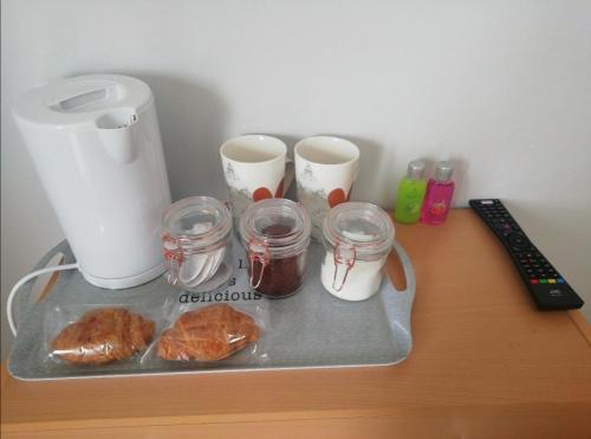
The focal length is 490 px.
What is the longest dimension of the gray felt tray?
I'd put the gray felt tray at 40.5 cm.

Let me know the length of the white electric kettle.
About 20.7 cm, I think.

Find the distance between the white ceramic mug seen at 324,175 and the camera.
That's 54.1 cm.

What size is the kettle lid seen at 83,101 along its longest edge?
13.3 cm or so.

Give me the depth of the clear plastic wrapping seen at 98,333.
Roughly 47.9 cm.

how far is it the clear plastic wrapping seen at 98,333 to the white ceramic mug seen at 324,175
Straight line: 28.1 cm.

